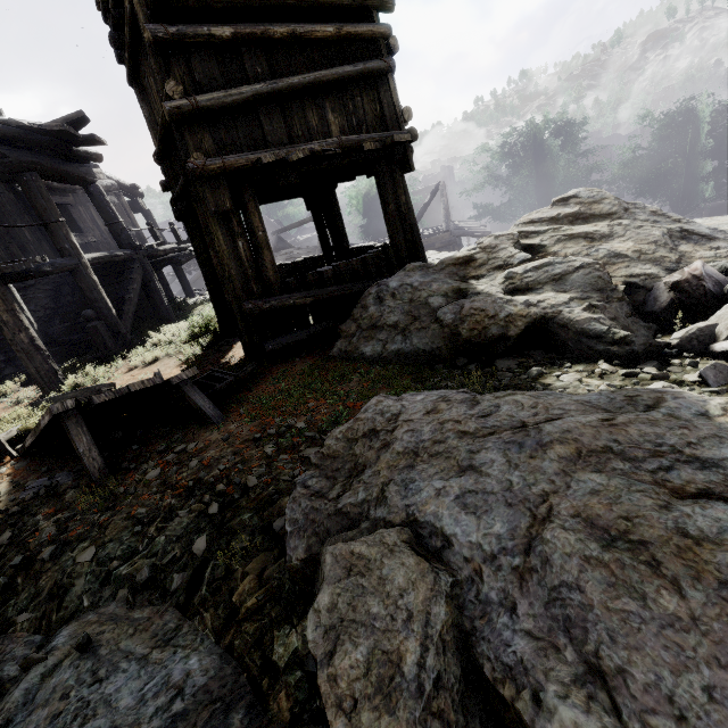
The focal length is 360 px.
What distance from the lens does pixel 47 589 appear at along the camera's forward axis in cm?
273

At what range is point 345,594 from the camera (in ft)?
4.46

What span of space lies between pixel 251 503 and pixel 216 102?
5.09 meters

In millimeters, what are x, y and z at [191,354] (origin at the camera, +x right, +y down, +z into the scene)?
(-3505, -197, 7402)

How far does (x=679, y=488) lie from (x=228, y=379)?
16.0ft

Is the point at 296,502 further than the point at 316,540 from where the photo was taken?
Yes

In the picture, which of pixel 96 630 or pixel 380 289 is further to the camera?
pixel 380 289

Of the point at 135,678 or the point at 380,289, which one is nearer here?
the point at 135,678

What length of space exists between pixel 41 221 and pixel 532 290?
33.5 ft

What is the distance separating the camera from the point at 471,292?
4.62 metres

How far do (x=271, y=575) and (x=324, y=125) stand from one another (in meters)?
6.20

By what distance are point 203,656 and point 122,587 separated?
102cm

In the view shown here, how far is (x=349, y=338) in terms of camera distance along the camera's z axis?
5395 millimetres

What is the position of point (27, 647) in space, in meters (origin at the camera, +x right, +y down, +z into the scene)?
(-2.28, 1.93, 2.47)

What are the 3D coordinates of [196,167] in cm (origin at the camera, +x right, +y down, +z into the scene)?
(-223, -261, 485)

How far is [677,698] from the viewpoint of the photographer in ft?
2.84

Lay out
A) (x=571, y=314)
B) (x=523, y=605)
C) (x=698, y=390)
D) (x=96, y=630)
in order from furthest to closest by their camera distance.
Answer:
1. (x=571, y=314)
2. (x=698, y=390)
3. (x=96, y=630)
4. (x=523, y=605)

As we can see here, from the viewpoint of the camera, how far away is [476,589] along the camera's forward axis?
122cm

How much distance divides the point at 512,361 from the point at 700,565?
119 inches

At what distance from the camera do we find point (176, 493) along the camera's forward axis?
3.22 meters

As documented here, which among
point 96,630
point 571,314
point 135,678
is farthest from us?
point 571,314

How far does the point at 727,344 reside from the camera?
9.98ft

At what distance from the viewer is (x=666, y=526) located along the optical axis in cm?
116
